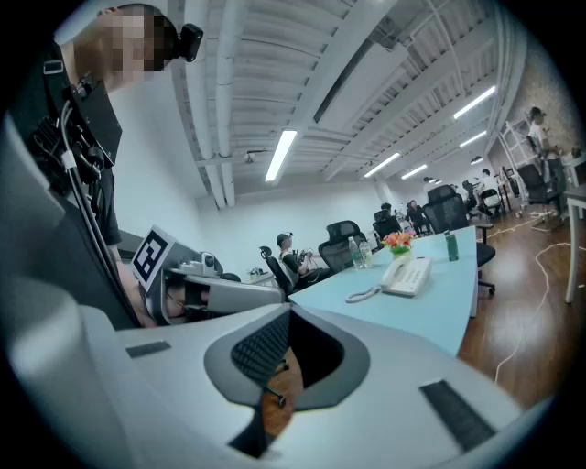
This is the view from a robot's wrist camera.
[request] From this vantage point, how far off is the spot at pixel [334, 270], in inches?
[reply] That's 39.6 inches.
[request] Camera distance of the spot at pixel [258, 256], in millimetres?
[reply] The spot at pixel [258, 256] sits about 3023 millimetres away.
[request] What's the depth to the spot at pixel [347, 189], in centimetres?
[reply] 403.0 centimetres or so.
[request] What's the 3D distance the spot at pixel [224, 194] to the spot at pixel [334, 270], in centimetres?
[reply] Looks like 269.8 centimetres.
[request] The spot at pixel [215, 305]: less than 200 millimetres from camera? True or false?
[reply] True.
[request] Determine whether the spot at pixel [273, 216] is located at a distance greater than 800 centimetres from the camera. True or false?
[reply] False.
